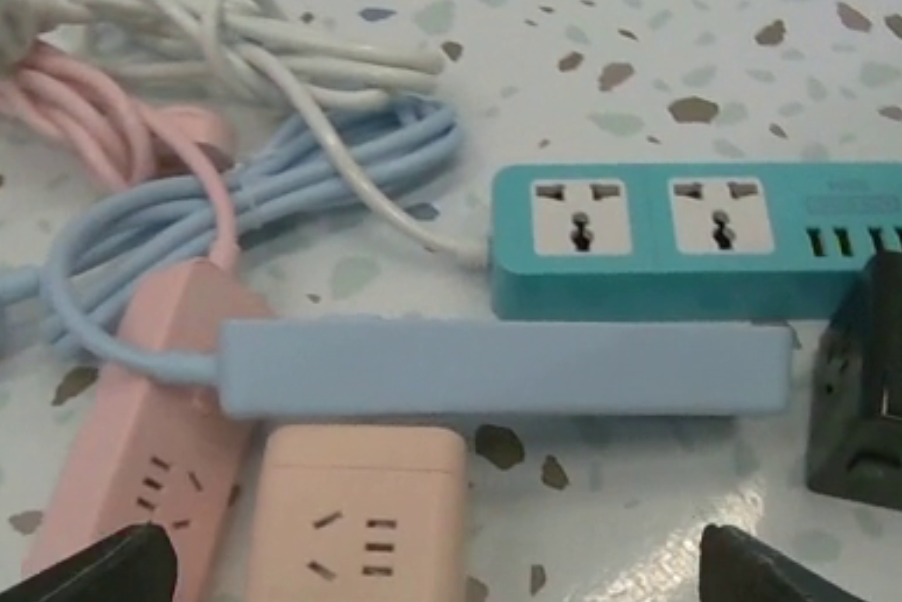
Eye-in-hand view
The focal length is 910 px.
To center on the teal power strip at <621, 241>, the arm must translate right.
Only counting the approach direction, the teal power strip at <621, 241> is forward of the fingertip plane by 17 cm.
